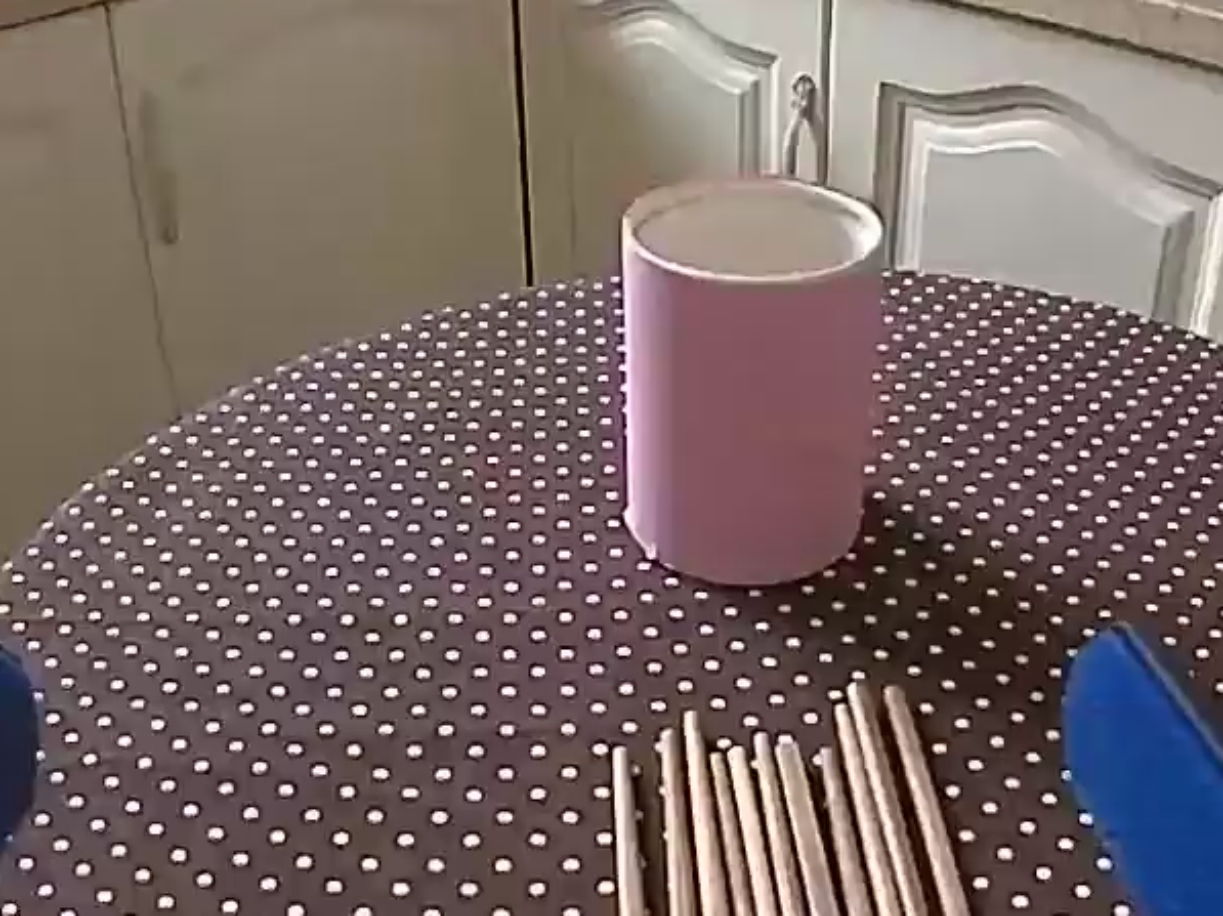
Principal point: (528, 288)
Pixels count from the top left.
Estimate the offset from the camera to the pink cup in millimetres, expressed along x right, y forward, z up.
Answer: [77, 387, -59]
